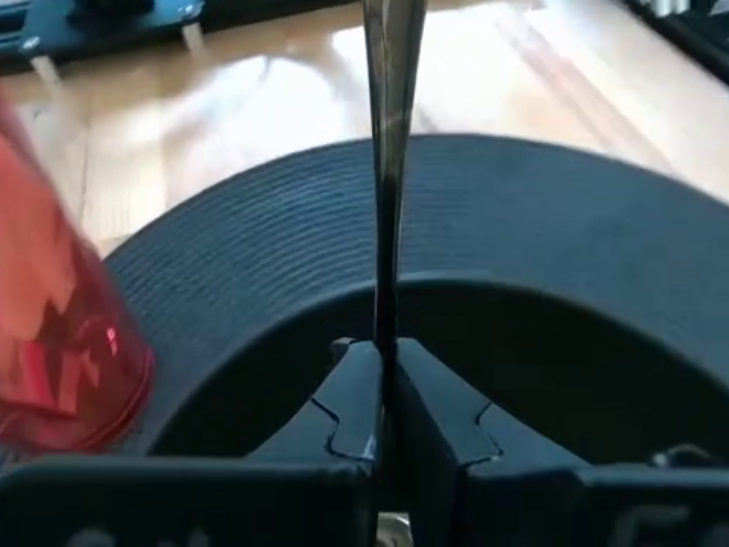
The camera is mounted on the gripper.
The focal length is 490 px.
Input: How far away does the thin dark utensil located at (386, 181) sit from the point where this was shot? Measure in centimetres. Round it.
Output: 9cm
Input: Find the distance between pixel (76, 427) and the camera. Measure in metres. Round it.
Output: 0.17m
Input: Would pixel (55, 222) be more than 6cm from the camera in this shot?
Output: yes
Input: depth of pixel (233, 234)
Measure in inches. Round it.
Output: 10in
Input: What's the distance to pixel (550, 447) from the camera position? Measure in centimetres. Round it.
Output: 6cm
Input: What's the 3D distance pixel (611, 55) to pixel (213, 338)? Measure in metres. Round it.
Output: 0.31m
